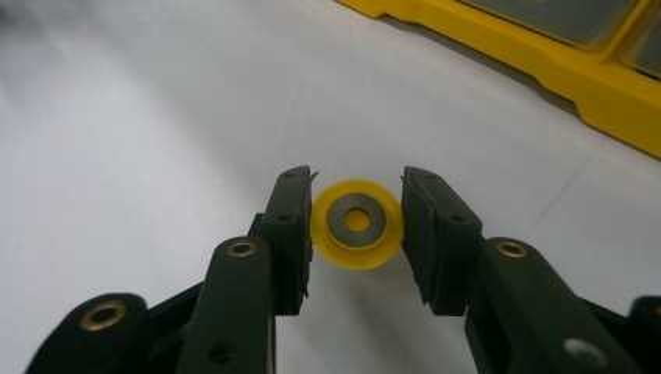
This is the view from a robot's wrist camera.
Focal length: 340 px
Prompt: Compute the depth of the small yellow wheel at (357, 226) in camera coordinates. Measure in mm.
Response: Looks like 89mm.

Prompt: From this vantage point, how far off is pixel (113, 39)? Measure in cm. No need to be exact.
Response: Around 23cm.

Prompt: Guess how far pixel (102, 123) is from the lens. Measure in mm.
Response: That's 184mm.

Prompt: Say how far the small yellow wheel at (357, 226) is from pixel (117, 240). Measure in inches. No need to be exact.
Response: About 4in, straight-line.

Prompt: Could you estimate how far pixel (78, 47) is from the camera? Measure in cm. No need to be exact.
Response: The camera is 23cm from pixel (78, 47).

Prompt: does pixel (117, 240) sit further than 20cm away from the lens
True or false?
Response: False

